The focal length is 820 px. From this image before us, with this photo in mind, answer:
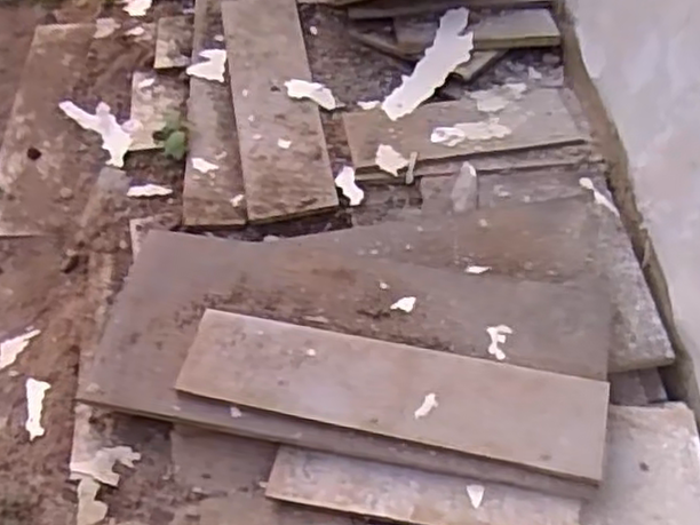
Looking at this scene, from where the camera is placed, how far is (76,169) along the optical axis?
749 millimetres

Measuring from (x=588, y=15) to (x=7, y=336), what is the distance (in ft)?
1.842

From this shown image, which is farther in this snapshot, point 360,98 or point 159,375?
point 360,98

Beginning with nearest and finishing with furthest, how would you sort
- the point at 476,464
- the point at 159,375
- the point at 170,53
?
the point at 476,464 < the point at 159,375 < the point at 170,53

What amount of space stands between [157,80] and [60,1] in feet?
0.734

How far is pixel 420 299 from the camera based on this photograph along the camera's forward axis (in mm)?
589

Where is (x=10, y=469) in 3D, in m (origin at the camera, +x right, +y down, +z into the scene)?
(-0.240, 0.147, 0.576)

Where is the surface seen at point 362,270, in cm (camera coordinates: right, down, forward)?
(0.9, 0.6, 61.1)

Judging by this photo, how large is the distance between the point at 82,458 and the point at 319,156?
1.015ft

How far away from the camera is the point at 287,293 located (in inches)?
23.67

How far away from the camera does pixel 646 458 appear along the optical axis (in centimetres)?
53.2

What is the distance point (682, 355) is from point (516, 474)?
0.155 m

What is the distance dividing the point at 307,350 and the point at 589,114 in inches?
13.57

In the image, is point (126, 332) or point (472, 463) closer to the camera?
point (472, 463)

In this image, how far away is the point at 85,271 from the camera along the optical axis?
0.679 metres

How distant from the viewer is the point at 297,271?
24.12 inches

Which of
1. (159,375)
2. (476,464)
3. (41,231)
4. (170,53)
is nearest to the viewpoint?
(476,464)

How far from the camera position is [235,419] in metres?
0.549

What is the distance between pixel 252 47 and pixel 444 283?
337mm

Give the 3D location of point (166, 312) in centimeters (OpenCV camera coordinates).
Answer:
(-13.6, 3.7, 60.4)

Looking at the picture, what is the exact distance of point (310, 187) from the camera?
68.4cm

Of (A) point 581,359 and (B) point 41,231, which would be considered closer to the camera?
(A) point 581,359

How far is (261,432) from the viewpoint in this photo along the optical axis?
0.545 metres
